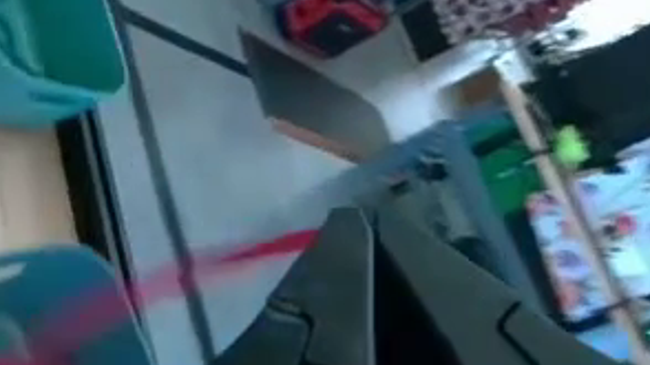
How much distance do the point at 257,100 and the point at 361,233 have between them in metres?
2.69

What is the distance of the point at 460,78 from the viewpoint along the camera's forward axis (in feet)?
16.52

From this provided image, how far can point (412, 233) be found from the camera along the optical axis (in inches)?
3.71

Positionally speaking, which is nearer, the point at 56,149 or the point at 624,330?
the point at 56,149

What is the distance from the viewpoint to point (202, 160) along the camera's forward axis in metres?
2.20

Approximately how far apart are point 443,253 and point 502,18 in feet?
15.93

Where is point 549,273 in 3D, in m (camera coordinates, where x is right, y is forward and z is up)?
(1.092, 3.609, -0.436)

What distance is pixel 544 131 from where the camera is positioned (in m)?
2.88

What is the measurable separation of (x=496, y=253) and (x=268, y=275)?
949mm

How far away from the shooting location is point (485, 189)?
295.4cm

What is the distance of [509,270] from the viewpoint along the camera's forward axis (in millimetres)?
2679

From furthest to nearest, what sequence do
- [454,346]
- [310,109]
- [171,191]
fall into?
1. [310,109]
2. [171,191]
3. [454,346]

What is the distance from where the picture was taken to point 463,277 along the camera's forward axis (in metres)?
0.08

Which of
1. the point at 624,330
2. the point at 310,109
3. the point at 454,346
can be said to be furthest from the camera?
the point at 310,109

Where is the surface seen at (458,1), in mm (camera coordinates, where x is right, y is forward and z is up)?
(887, 4763, 1211)

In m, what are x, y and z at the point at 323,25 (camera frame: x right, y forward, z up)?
(-0.007, 3.291, 0.728)

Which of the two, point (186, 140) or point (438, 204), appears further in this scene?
point (438, 204)

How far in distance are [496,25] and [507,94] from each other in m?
1.94

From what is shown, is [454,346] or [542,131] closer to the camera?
[454,346]

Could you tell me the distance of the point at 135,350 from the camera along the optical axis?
0.34 meters

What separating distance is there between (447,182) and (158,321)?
5.921 feet

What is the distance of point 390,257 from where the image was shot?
3.43 inches

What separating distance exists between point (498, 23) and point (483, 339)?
16.004ft
